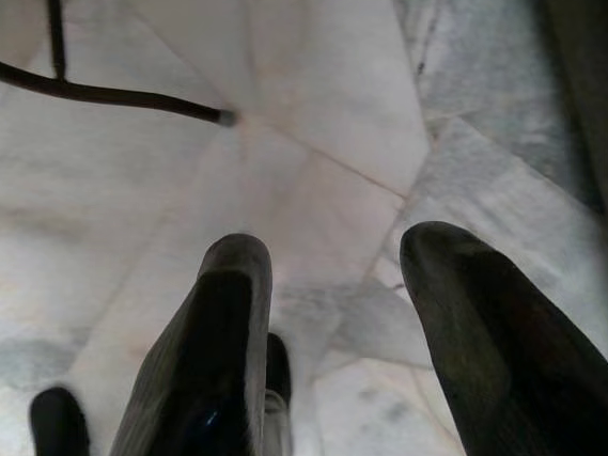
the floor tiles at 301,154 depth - 68.6 cm
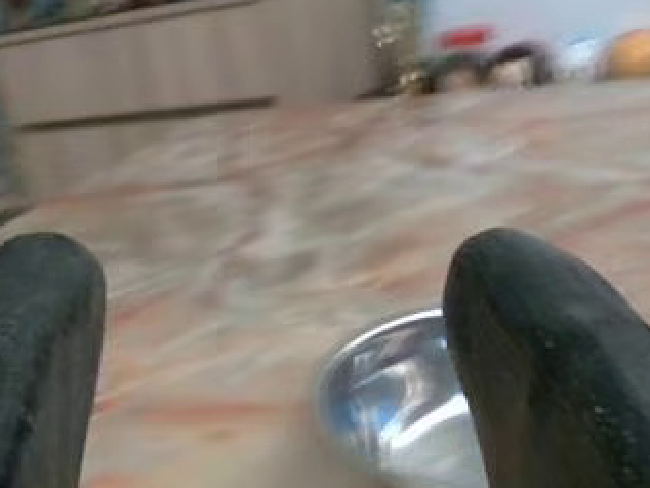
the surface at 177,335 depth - 52.4 cm
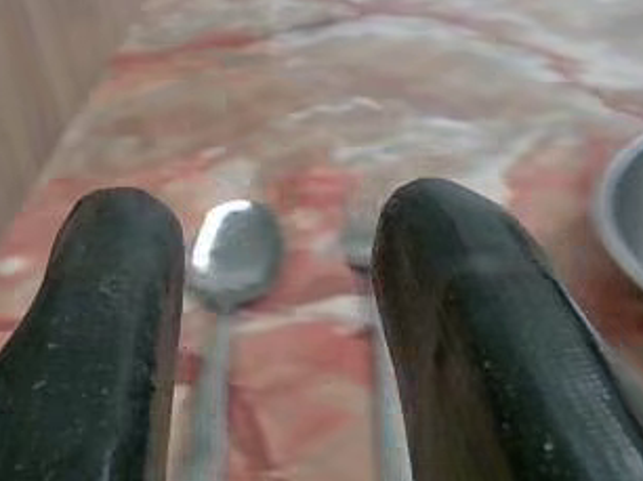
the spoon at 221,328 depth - 32.8 cm
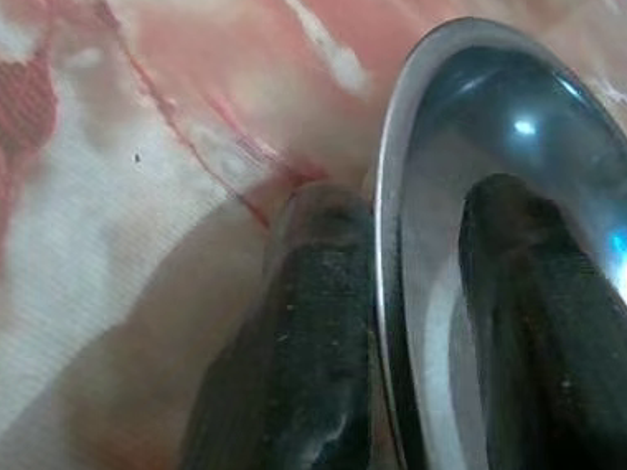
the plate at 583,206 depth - 21.2 cm
